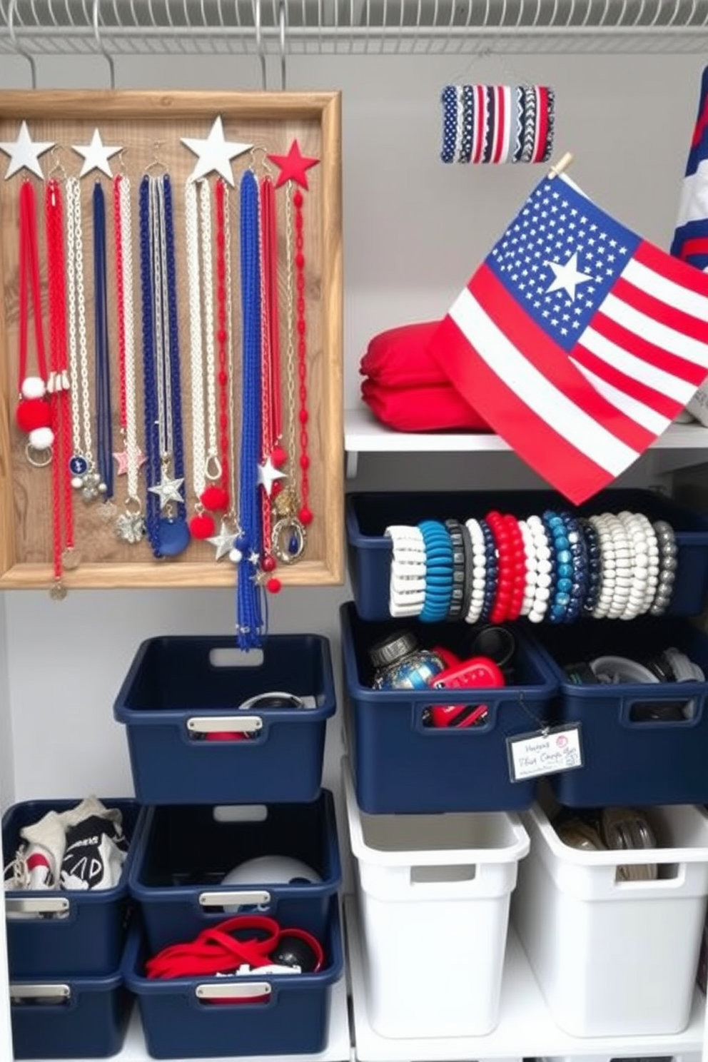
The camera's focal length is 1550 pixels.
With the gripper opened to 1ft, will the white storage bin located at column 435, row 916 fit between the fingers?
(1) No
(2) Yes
(2)
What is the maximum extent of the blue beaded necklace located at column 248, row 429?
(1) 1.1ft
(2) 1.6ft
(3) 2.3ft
(2)
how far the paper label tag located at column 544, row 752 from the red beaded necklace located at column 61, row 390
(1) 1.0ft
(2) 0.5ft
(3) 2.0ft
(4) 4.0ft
(3)
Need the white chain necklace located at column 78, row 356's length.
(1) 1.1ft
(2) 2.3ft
(1)
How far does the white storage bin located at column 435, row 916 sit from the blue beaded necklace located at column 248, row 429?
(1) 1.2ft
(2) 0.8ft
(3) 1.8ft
(3)
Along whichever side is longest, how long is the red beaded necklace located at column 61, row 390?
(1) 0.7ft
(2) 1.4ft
(2)
